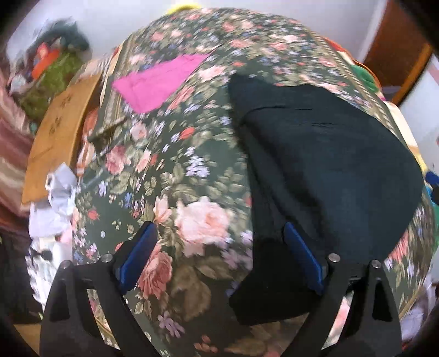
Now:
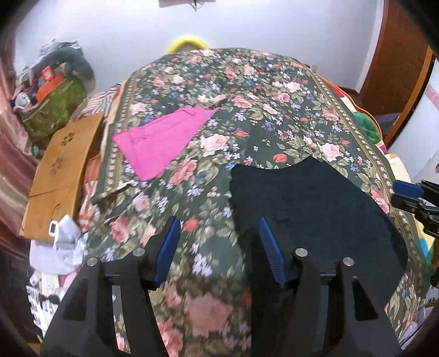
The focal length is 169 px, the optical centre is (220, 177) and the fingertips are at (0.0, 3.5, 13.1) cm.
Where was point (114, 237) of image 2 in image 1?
[109, 170]
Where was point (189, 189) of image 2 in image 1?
[186, 108]
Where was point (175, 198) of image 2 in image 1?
[172, 118]
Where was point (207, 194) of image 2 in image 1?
[204, 106]
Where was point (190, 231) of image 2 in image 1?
[186, 137]
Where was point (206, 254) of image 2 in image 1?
[203, 155]
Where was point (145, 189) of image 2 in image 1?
[142, 119]
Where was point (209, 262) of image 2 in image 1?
[205, 162]
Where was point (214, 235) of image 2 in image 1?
[211, 138]
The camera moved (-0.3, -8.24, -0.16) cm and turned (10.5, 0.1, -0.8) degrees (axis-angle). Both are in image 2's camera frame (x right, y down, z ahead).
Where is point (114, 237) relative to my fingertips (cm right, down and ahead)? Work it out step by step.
Match in image 1: (109, 170)
Lens distortion: too large to triangulate
Estimated depth ≈ 25.6 cm
Right of the camera ≈ -19.8 cm
Down from the camera ≈ 11.3 cm
From the fingertips = (right, down, depth) - fingertips = (-19.8, 11.3, 25.6) - (0.0, 3.5, 13.1) = (-19.8, 7.8, 12.5) cm
Between the fingers? no
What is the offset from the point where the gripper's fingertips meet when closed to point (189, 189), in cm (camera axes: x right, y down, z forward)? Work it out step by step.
Match in image 1: (186, 108)
Lens distortion: too large to triangulate
Estimated depth ≈ 26.8 cm
Right of the camera = (x - centre x) × depth / focal length = (189 - 220) × 26.8 / 169 = -4.9 cm
Down from the camera = (y - centre y) × depth / focal length = (189 - 177) × 26.8 / 169 = 1.9 cm
From the fingertips = (right, down, depth) - fingertips = (-4.9, 1.9, 26.8) - (0.0, 3.5, 13.1) = (-4.9, -1.6, 13.7) cm
Between the fingers? no
